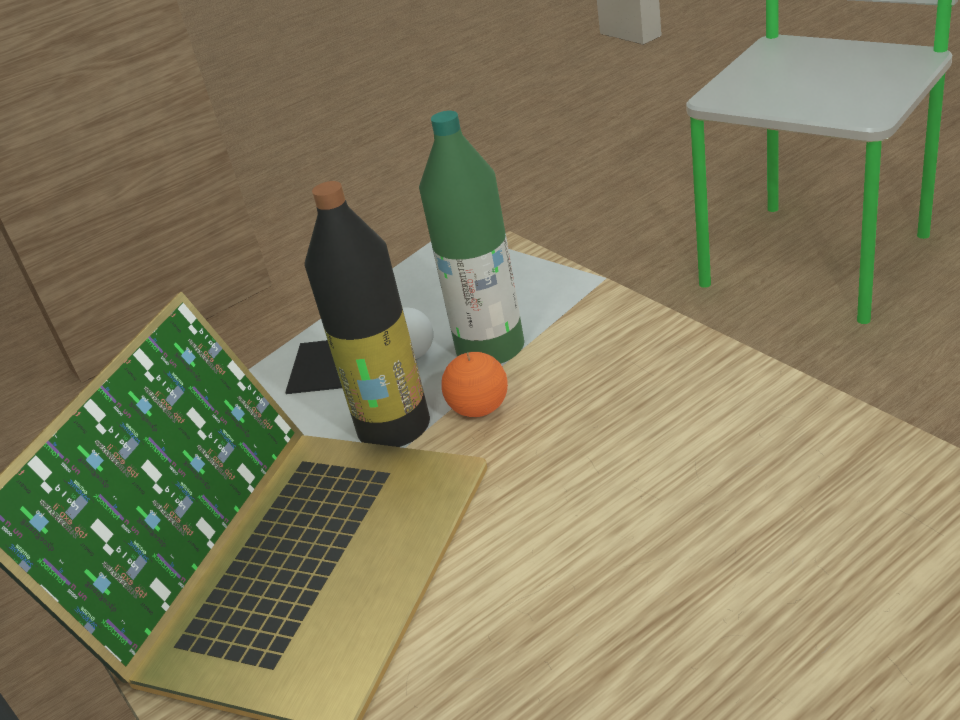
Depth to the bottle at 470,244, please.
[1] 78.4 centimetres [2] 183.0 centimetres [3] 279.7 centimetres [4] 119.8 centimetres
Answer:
[4]
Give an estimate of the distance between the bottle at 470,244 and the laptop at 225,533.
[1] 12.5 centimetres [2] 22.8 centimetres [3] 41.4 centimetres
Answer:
[3]
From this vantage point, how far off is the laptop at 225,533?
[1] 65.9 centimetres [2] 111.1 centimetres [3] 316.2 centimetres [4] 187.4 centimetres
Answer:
[2]
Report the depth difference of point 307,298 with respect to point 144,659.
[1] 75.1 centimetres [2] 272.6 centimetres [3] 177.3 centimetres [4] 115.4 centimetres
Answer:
[3]
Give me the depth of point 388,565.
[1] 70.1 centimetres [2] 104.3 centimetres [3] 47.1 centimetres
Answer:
[2]
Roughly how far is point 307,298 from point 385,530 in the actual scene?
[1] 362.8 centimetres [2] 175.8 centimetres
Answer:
[2]
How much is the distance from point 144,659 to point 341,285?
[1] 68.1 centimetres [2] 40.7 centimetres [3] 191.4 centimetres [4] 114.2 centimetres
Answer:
[2]
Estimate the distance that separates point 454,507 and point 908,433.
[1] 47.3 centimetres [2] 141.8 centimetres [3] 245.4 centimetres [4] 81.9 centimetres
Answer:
[1]
